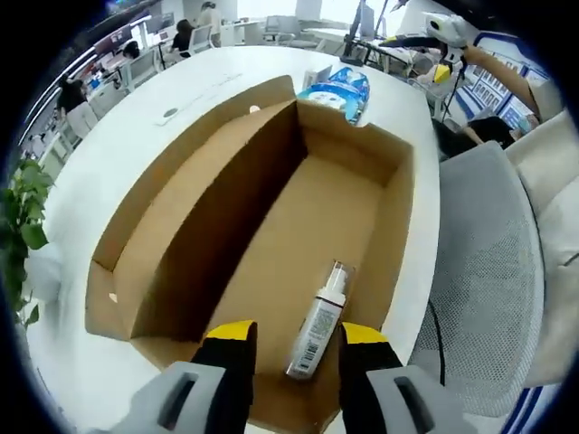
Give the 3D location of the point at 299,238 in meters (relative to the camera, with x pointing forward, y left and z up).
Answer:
(0.216, -0.002, -0.002)

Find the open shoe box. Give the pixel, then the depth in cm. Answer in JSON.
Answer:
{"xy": [181, 262], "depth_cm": 12.9}

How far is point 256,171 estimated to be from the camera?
0.620 ft

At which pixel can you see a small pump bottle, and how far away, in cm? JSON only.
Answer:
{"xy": [318, 324], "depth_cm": 15.7}

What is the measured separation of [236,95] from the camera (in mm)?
214

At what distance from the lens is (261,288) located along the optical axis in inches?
7.55

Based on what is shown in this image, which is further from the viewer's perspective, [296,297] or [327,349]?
[296,297]

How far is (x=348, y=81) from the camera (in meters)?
0.303

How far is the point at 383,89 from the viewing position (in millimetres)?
417

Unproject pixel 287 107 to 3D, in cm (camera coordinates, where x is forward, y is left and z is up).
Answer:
(18.0, 1.3, 14.7)

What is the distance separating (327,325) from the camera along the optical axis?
157 mm

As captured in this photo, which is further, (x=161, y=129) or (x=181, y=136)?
(x=161, y=129)

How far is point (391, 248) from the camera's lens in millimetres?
149

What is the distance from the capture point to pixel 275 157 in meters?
0.212

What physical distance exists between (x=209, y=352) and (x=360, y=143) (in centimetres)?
24.5

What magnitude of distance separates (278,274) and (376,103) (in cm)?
46.6

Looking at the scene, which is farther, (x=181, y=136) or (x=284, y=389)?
(x=181, y=136)

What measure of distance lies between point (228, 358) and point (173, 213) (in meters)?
0.130

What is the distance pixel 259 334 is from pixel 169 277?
10.6 centimetres
